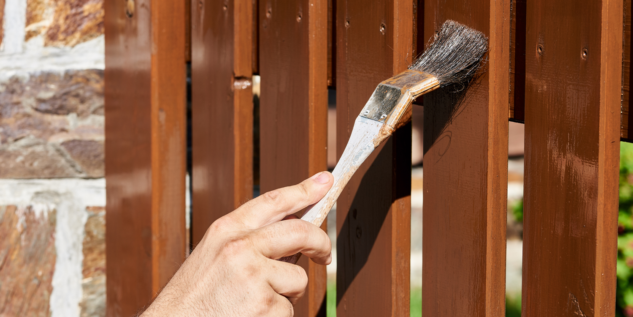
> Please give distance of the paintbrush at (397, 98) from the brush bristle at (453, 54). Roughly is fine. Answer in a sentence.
The Euclidean distance from the paintbrush at (397, 98) to the brush bristle at (453, 54) measures 63mm.
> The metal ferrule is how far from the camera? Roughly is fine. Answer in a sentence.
The distance from the camera to the metal ferrule is 535mm.
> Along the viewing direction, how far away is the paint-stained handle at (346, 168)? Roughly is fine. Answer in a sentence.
Measured from the camera, the paint-stained handle at (346, 168) is 547mm away.
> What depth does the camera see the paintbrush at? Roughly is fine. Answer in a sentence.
The paintbrush is at a depth of 534mm.
